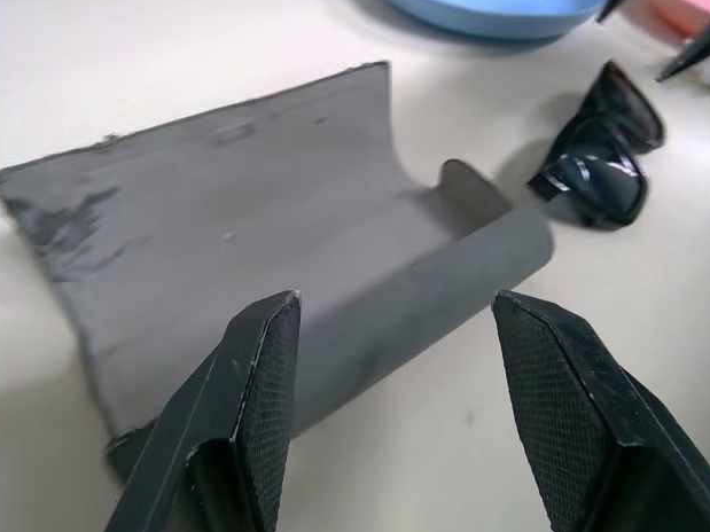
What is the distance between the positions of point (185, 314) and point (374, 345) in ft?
0.22

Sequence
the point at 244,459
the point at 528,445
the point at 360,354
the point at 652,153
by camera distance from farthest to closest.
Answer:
the point at 652,153
the point at 360,354
the point at 528,445
the point at 244,459

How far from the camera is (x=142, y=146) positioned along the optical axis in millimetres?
145

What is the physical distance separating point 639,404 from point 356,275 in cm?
11.3

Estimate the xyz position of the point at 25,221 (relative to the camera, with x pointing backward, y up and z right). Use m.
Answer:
(-0.136, 0.013, -0.100)

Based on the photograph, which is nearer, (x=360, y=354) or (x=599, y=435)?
(x=599, y=435)

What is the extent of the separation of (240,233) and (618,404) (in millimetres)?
138

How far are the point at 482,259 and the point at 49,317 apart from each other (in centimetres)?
14.5

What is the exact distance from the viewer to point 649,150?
8.68 inches

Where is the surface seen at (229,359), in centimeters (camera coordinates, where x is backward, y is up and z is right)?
(-7.0, -1.5, -1.9)

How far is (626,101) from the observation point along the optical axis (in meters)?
0.21

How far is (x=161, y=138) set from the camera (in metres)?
0.15

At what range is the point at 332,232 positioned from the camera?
18.0cm

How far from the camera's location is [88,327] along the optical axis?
0.14 metres

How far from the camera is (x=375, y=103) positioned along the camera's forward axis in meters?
0.19

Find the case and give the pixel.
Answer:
[251,229]

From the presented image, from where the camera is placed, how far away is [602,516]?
6.3 cm

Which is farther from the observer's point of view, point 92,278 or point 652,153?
point 652,153
